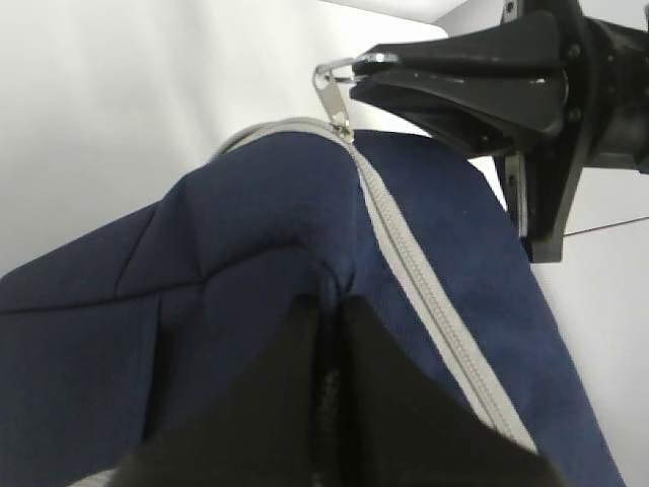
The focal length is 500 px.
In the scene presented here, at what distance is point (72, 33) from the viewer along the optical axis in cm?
33.3

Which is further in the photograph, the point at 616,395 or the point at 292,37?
the point at 616,395

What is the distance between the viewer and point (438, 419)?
0.07m

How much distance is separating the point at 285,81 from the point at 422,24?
0.973 feet

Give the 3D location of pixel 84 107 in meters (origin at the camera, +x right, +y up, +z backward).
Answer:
(-0.155, 0.077, -0.324)

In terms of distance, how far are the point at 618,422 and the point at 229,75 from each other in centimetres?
72.5

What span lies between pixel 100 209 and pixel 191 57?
5.95 inches

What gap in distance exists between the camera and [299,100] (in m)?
0.46

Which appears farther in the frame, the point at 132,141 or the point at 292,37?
the point at 292,37

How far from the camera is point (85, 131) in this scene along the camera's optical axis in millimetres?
320

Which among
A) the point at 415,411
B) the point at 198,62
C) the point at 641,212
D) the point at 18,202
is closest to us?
the point at 415,411

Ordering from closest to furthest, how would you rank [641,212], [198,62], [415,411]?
1. [415,411]
2. [198,62]
3. [641,212]

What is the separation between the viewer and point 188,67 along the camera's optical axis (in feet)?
1.27

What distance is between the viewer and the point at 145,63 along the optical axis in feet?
1.20

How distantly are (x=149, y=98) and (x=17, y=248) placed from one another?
0.14 m

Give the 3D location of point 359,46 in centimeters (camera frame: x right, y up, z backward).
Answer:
(3.9, 20.0, -55.3)

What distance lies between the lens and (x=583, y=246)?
758 mm

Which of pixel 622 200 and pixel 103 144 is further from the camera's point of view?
pixel 622 200

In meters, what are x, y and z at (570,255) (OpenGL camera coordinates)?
(0.373, -0.043, -0.762)

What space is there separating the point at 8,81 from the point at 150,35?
0.11m

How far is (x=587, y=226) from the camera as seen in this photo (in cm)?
75.0

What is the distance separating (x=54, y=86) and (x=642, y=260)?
2.512ft

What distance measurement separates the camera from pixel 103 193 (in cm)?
31.6
